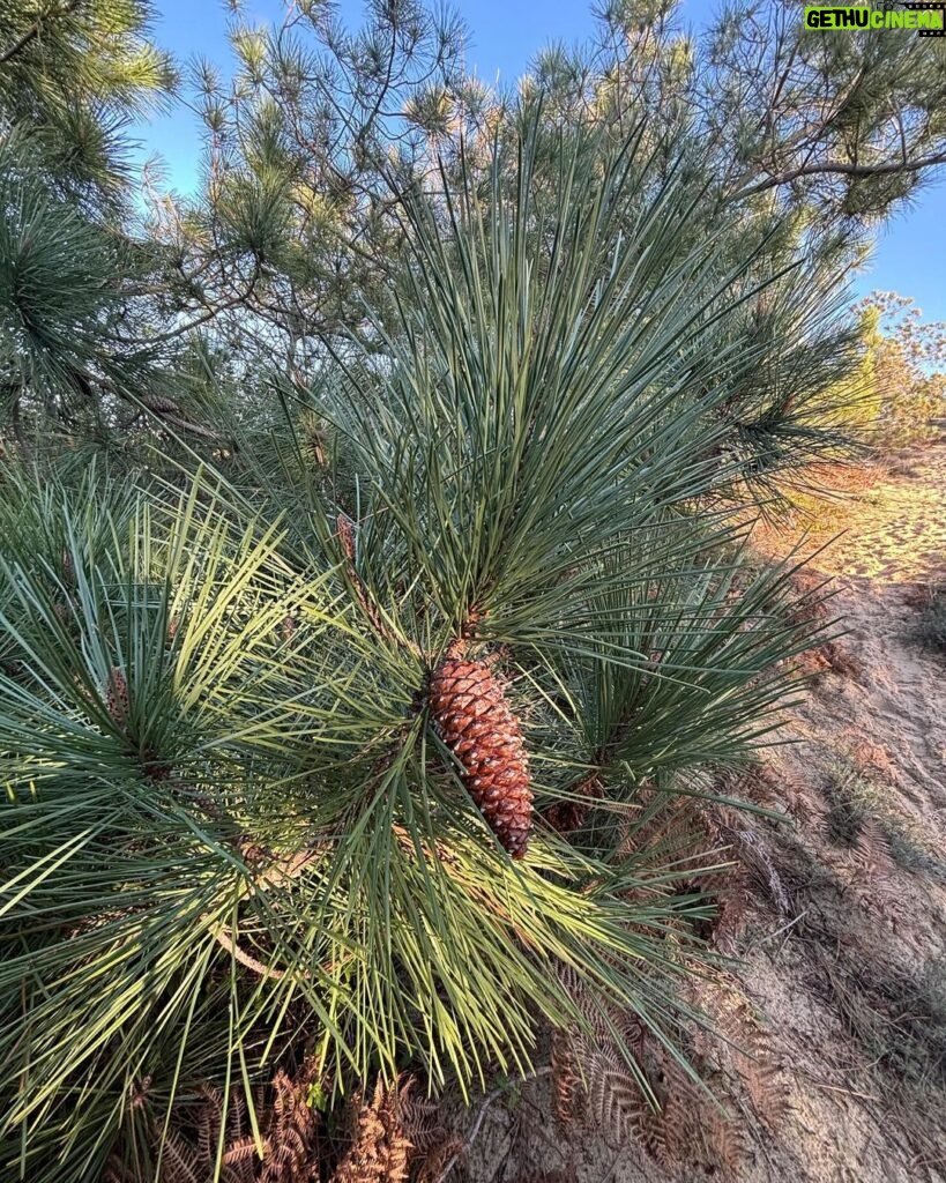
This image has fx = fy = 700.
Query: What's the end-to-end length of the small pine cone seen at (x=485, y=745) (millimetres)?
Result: approximately 130 mm
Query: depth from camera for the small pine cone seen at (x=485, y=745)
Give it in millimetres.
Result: approximately 427 mm
